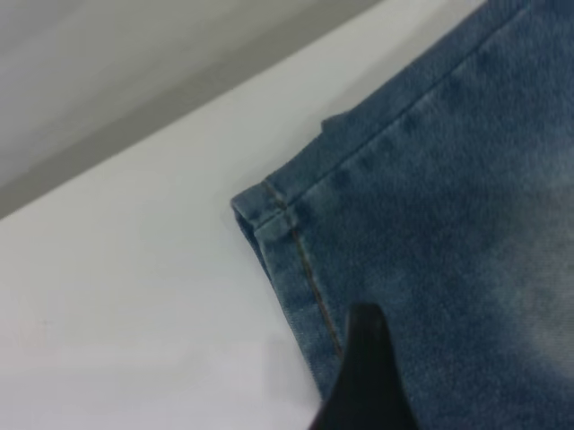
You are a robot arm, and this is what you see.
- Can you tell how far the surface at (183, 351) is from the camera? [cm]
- Estimated at 25.3 centimetres.
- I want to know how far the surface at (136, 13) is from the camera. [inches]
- Roughly 10.4 inches from the viewpoint.
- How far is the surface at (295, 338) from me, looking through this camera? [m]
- The surface at (295, 338) sits about 0.241 metres away.
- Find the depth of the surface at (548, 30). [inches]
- Around 8.7 inches.
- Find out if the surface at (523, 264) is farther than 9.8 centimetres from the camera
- Yep
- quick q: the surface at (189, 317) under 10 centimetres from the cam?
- Nope
